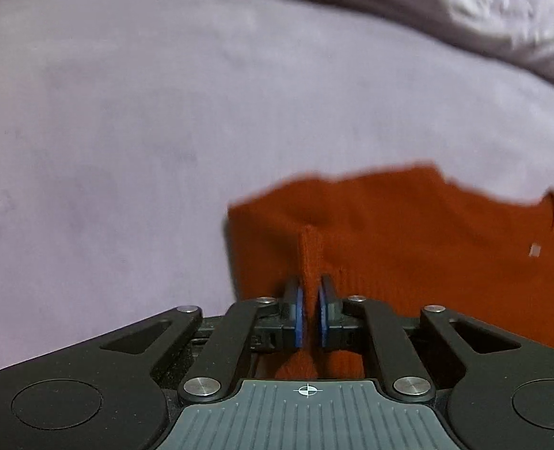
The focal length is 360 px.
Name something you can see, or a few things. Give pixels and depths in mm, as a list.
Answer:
- purple bed (114, 120): 268 mm
- red knit sweater (448, 254): 204 mm

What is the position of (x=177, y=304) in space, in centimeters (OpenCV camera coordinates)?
(-5.4, 4.4, 18.6)

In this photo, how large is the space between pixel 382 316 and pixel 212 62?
0.340 m

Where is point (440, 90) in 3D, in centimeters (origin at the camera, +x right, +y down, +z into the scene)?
(21.7, -17.8, 41.2)

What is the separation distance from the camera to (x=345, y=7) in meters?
0.567

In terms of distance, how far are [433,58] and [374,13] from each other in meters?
0.172

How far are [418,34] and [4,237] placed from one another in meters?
0.680

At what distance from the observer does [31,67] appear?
0.986 feet

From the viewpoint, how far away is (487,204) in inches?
10.08

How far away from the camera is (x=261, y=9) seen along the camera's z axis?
19.04 inches

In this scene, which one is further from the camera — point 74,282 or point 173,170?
point 173,170

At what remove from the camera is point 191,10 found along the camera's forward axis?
1.454 feet

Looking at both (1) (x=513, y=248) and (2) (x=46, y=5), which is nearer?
(1) (x=513, y=248)

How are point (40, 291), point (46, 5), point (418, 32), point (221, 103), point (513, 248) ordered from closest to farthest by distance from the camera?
point (40, 291)
point (513, 248)
point (221, 103)
point (46, 5)
point (418, 32)

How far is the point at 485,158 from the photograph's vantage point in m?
0.329

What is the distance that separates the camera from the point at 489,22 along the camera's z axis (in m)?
0.536

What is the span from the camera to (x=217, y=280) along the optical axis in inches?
7.87

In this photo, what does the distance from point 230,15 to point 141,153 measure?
1.036ft
